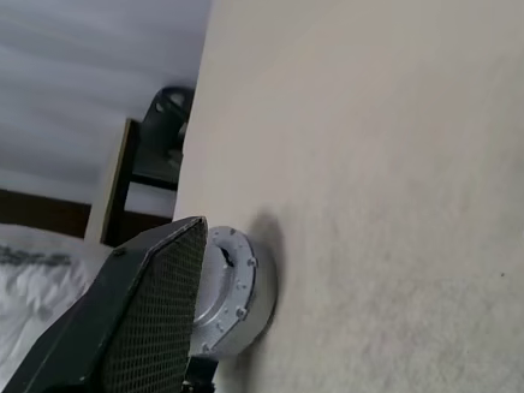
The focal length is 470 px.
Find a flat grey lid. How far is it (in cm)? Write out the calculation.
Pixel: (220, 279)
Opposite edges: (228, 358), (247, 235)
Span in the image = sqrt((247 - 228)^2 + (358 - 235)^2) = 124 px
Physical span: about 8.3 cm
Depth = focal length * physical span / span in the image = 470 * 8.3 / 124 = 31.5 cm
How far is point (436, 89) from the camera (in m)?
0.232
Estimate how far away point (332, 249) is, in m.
0.280
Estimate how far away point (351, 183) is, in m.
0.278
